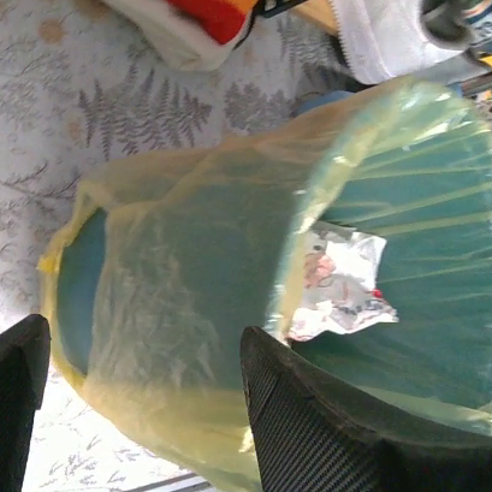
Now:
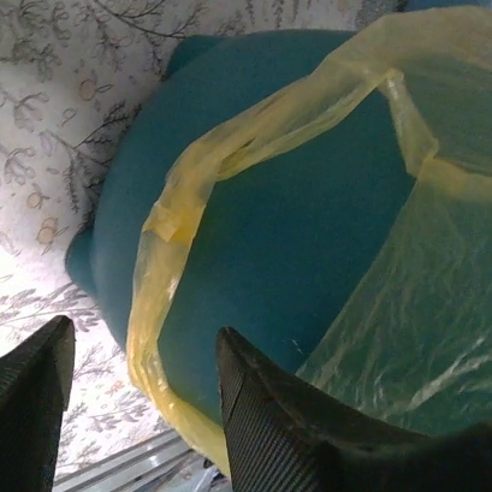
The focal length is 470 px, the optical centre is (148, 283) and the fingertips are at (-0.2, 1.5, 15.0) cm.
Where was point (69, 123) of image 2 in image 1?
[33, 253]
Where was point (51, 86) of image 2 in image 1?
[17, 237]
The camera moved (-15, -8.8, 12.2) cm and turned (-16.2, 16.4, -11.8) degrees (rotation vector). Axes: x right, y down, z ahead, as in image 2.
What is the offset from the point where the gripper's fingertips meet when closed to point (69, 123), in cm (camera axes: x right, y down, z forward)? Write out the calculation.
Same point in image 1: (33, 253)
Lens distortion: small
Without the rotation = (33, 253) rotated by (16.2, -16.4, 11.8) degrees = (-114, 56)
Parallax in x = -114 − 69 = -183 px
Pixels from centre = -114 − 148 = -262 px
Depth = (focal length × move right − pixels from centre × move ahead) ÷ parallax = (470 × (-15) − (-262) × 12.2) ÷ (-183) = (-7050 − (-3196.4)) ÷ (-183) = -3853.6 ÷ (-183) = 21.1 cm
Right of the camera = (x − centre x) × depth ÷ focal length = (69 − 148) × 21.1 ÷ 470 = -3.5 cm
Down from the camera = (y − centre y) × depth ÷ focal length = (123 − 283) × 21.1 ÷ 470 = -7.2 cm
Offset = (right, down, depth) − fingertips = (-3.5, -7.2, 21.1) − (-0.2, 1.5, 15.0) = (-3.3, -8.7, 6.1) cm
Between the fingers? no
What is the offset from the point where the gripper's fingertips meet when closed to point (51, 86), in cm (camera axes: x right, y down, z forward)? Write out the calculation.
Same point in image 1: (17, 237)
Lens distortion: small
Without the rotation = (17, 237) rotated by (16.2, -16.4, 11.8) degrees = (-134, 29)
Parallax in x = -134 − 51 = -185 px
Pixels from centre = -134 − 148 = -282 px
Depth = (focal length × move right − pixels from centre × move ahead) ÷ parallax = (470 × (-15) − (-282) × 12.2) ÷ (-185) = (-7050 − (-3440.4)) ÷ (-185) = -3609.6 ÷ (-185) = 19.5 cm
Right of the camera = (x − centre x) × depth ÷ focal length = (51 − 148) × 19.5 ÷ 470 = -4.0 cm
Down from the camera = (y − centre y) × depth ÷ focal length = (86 − 283) × 19.5 ÷ 470 = -8.2 cm
Offset = (right, down, depth) − fingertips = (-4.0, -8.2, 19.5) − (-0.2, 1.5, 15.0) = (-3.8, -9.7, 4.5) cm
Between the fingers? no
